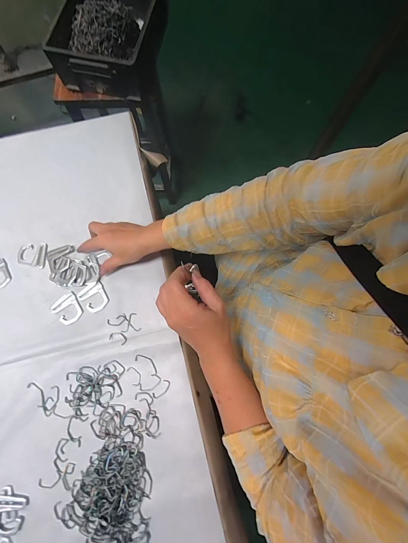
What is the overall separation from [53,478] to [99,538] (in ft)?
0.365

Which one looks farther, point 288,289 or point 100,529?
point 100,529

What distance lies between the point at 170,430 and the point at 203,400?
7.0cm

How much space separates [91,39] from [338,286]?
0.854 meters

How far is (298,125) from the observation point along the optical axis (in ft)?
5.509

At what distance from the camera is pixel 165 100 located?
119.2cm

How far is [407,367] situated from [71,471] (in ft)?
1.604

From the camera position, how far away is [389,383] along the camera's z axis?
0.175 meters

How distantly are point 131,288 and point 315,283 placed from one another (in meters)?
0.317

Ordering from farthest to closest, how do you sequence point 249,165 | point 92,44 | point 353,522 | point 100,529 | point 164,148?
point 249,165
point 164,148
point 92,44
point 100,529
point 353,522

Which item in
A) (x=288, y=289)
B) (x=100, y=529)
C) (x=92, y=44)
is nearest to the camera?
(x=288, y=289)

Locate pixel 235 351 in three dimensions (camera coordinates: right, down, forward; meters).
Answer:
(0.051, 0.128, 0.399)

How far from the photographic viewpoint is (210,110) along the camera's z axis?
1.521 metres

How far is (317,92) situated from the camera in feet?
4.941

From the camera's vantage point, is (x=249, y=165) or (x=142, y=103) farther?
(x=249, y=165)

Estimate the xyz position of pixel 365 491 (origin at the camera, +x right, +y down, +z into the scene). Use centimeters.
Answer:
(10.1, 13.8, 15.7)

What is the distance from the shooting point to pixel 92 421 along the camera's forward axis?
41.4 cm

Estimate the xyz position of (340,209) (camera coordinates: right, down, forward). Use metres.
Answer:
(0.141, -0.064, 0.260)

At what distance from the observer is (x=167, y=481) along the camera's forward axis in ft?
1.308

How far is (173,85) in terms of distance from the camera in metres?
1.286

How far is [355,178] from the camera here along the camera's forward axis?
0.816ft

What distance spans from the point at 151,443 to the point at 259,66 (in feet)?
6.010
